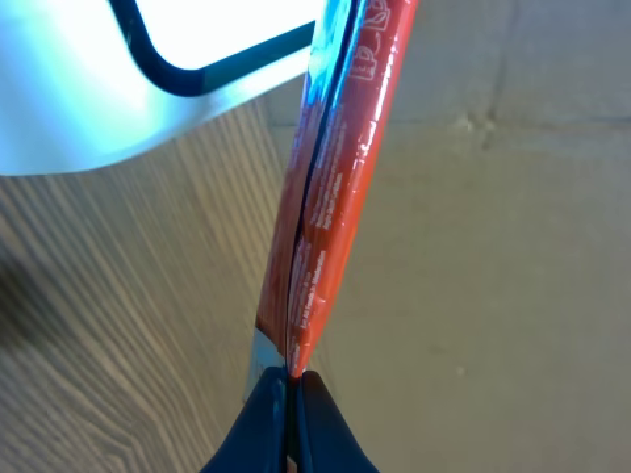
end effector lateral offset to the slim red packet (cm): right by 1.2
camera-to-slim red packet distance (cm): 7.5
